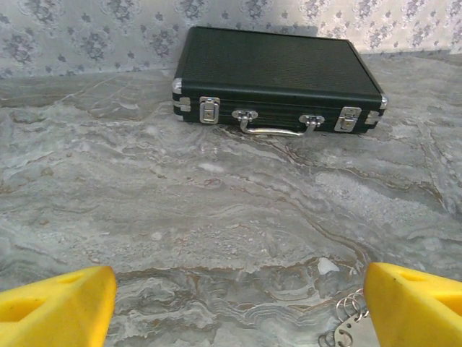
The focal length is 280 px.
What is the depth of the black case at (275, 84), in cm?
38.4
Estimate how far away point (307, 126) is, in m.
0.40
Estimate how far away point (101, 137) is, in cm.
38.9
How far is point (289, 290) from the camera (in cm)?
27.2
